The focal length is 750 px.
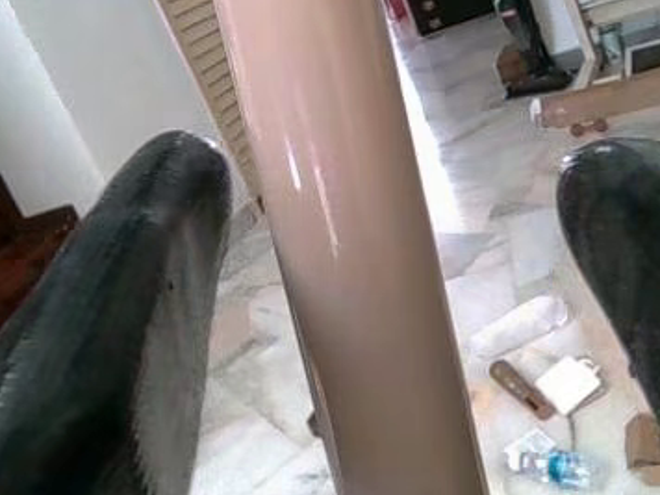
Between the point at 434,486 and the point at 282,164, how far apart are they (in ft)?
0.140

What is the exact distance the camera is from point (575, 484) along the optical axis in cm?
108.7

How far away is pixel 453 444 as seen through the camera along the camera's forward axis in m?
0.093

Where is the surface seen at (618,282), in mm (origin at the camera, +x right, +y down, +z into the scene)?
(34, 4, 88)

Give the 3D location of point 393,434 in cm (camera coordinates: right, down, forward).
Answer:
(0.8, 2.2, 9.0)

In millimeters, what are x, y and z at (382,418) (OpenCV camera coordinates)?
(6, 20, 90)

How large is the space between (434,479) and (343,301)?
0.024 m

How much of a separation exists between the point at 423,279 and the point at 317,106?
25 mm

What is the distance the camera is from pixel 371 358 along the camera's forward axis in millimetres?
90

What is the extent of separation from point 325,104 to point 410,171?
0.53 inches

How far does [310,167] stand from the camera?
0.087m

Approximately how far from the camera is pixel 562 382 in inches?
49.46

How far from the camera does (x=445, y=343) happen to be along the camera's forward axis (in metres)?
0.094

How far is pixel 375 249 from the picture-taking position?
0.088 m

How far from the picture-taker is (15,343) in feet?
0.208

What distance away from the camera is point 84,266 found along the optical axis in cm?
7.2

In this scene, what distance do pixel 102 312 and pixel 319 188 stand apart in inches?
1.22

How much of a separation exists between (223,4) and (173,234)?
0.029 m
